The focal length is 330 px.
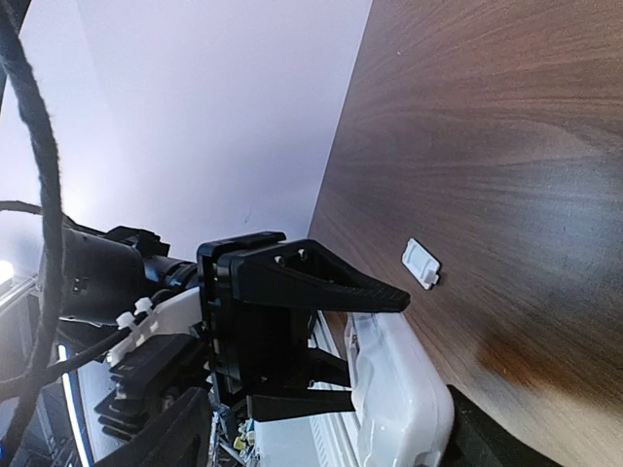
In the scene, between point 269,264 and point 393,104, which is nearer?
point 269,264

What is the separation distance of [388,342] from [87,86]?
887 millimetres

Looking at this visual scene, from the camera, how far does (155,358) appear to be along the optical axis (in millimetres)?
112

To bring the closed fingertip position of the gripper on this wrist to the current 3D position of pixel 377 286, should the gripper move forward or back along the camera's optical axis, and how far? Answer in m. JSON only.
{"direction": "forward", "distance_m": 0.053}

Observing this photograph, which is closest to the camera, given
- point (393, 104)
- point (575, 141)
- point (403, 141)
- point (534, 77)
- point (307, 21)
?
point (575, 141)

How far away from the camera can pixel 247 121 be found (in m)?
0.715

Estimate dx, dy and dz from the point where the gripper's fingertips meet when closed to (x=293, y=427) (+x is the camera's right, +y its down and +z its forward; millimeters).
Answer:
(-40, 284, 409)

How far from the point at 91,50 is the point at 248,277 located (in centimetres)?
85.3

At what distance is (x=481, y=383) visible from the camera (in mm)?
167

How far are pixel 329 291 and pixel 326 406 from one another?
0.211 ft

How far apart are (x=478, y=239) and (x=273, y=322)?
14.4 centimetres

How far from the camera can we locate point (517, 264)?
0.545ft

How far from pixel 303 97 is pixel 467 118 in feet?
1.780

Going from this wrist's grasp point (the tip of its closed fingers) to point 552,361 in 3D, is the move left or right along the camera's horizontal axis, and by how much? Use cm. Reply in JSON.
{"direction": "right", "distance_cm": 11.4}

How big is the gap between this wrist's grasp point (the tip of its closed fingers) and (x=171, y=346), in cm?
7.2

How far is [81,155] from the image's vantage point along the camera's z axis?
66.9cm

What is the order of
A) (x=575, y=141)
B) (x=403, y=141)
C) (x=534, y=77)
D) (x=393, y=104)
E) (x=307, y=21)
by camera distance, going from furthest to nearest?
(x=307, y=21), (x=393, y=104), (x=403, y=141), (x=534, y=77), (x=575, y=141)

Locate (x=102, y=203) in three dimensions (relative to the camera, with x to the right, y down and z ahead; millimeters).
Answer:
(-534, -69, 707)

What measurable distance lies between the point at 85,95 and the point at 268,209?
561 millimetres

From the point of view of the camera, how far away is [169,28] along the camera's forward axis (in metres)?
0.632

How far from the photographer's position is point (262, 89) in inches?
27.65

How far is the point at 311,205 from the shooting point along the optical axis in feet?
2.531

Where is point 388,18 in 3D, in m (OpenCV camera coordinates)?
(0.131, -0.383, 0.500)

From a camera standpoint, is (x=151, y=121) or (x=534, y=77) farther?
(x=151, y=121)

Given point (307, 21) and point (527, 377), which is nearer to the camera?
point (527, 377)

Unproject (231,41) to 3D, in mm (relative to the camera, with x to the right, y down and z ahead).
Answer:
(-198, -444, 666)

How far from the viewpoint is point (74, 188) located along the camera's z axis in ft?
2.244
